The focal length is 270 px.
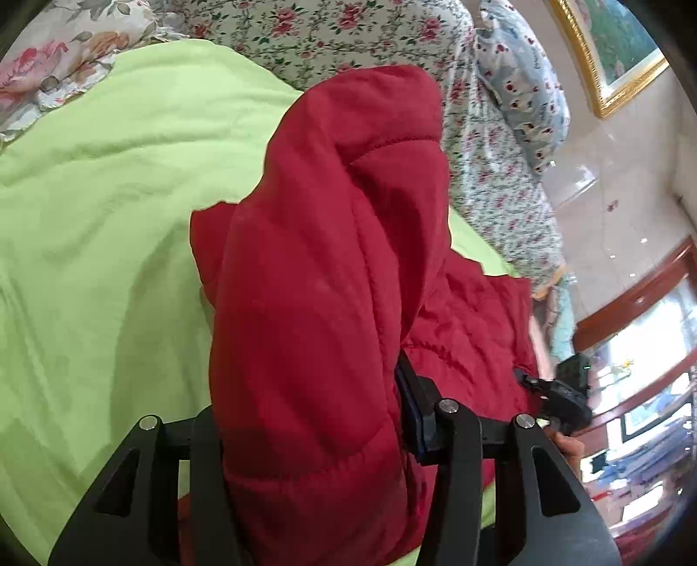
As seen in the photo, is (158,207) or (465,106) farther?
(465,106)

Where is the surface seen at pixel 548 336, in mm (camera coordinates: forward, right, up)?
(1295, 1324, -319)

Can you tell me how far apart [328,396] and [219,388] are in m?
0.03

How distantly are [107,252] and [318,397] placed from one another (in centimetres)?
18.6

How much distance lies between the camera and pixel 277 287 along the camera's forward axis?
6.5 centimetres

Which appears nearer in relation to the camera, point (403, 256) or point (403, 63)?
point (403, 256)

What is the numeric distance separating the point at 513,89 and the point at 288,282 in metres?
0.68

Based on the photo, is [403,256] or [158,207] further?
[158,207]

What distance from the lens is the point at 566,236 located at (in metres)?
1.45

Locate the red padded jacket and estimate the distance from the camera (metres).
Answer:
[331, 244], 0.070 metres

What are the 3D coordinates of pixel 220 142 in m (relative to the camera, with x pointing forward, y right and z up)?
(0.245, -0.128, 0.157)

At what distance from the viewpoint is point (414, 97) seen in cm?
8.3

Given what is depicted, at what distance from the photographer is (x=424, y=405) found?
7.8 cm

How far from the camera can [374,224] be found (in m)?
0.09

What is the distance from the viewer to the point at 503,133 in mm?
514

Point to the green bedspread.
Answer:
(109, 218)

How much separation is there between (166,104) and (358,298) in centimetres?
30.1

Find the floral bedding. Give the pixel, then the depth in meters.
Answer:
[488, 144], 0.524 meters

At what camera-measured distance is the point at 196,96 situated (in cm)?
22.3

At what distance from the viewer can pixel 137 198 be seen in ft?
0.54
